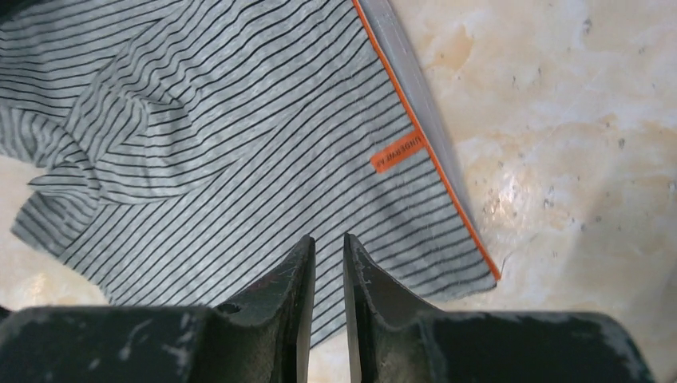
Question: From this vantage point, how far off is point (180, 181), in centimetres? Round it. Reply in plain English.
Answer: Its depth is about 22 centimeters.

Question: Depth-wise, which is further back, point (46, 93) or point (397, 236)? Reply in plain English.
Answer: Point (46, 93) is deeper.

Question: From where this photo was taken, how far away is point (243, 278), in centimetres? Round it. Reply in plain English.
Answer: It's about 22 centimeters away.

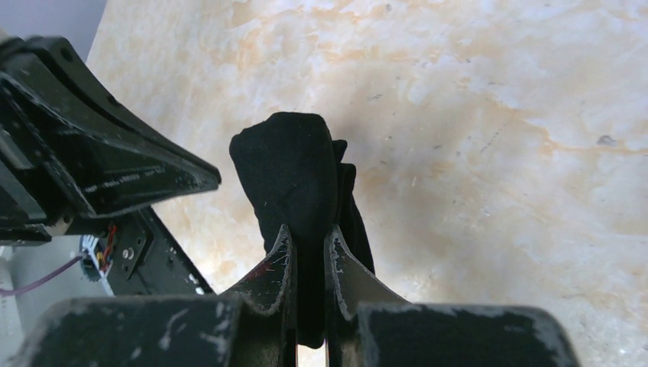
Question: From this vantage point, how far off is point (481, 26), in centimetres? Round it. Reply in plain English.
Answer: Its depth is about 21 centimeters.

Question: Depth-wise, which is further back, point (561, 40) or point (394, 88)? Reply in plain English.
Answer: Point (394, 88) is deeper.

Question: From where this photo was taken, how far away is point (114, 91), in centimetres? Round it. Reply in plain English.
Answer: It's about 47 centimeters away.

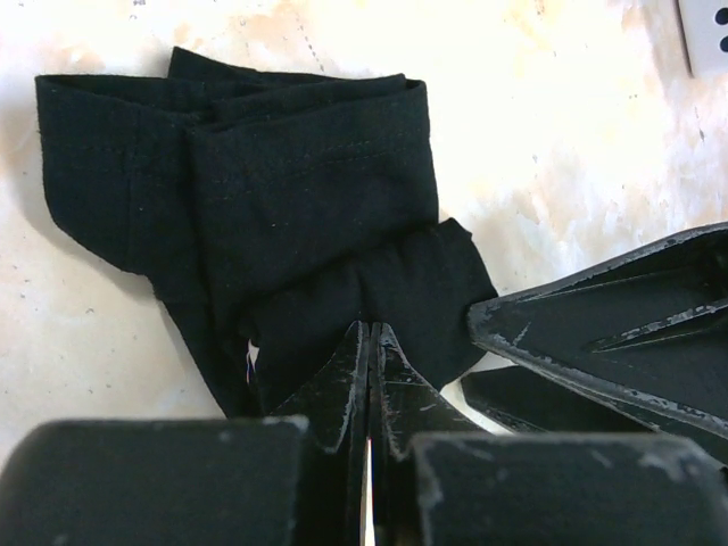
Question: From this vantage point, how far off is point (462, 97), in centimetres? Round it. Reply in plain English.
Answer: Its depth is about 20 centimeters.

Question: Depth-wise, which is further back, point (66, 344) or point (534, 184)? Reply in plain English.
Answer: Point (534, 184) is deeper.

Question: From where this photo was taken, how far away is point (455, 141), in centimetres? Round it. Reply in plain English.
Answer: It's about 20 centimeters away.

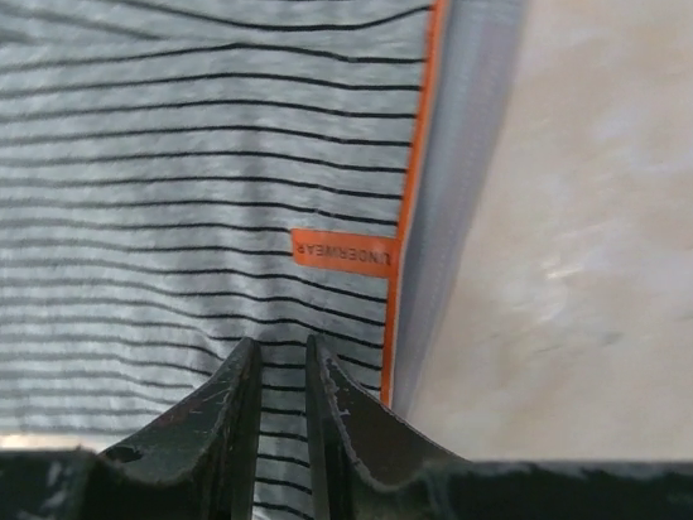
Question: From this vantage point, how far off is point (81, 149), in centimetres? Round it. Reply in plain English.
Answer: Its depth is about 15 centimeters.

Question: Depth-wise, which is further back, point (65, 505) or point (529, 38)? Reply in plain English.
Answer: Point (529, 38) is deeper.

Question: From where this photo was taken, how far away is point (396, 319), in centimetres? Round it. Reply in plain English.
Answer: It's about 15 centimeters away.

